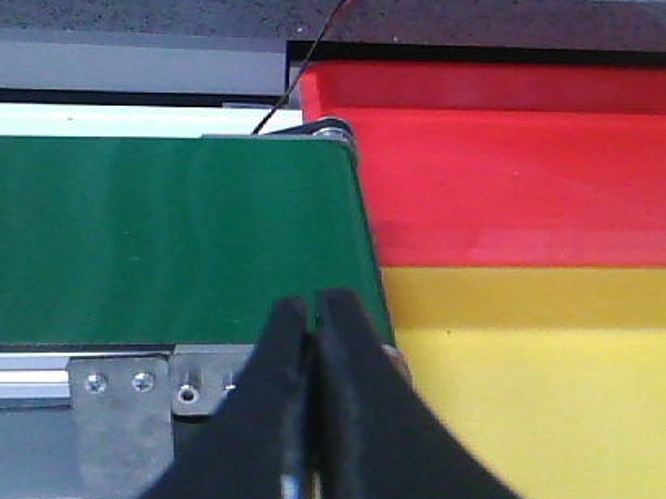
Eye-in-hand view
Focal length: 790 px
> nearest to the jaws — the red tray at (494, 164) or the yellow tray at (648, 402)?
yellow tray
